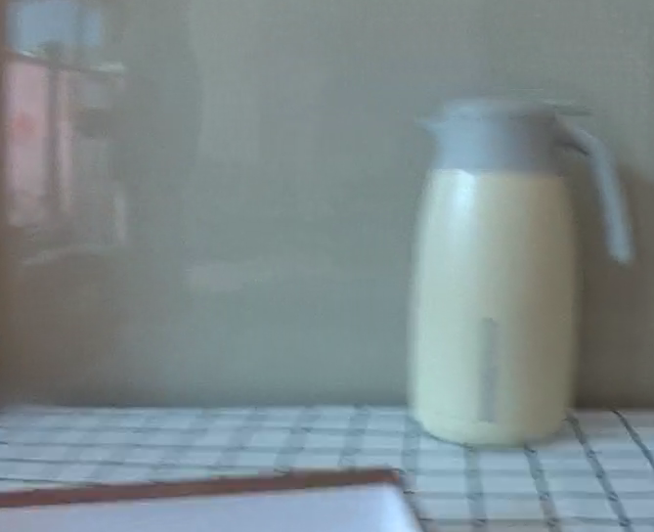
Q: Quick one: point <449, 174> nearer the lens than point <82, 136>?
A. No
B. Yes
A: B. Yes
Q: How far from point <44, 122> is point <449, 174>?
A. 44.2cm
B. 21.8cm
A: A. 44.2cm
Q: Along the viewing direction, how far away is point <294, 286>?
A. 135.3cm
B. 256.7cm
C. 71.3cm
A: C. 71.3cm
